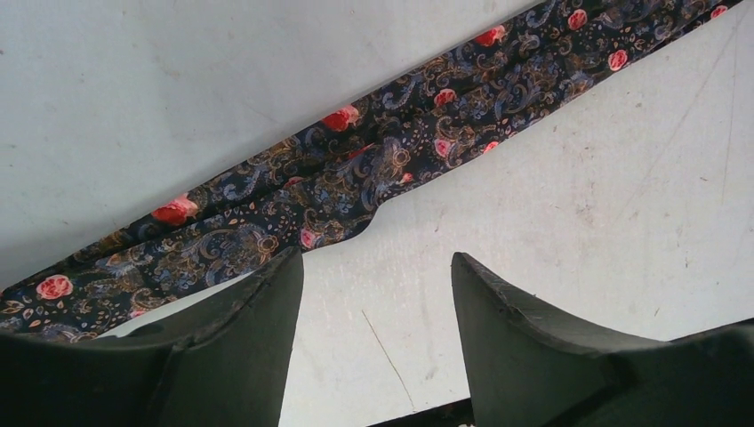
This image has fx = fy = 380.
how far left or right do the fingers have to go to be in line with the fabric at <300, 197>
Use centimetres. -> From here, 3.6 centimetres to the left.
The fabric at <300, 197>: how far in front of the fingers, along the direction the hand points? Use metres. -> Around 0.043 metres forward.
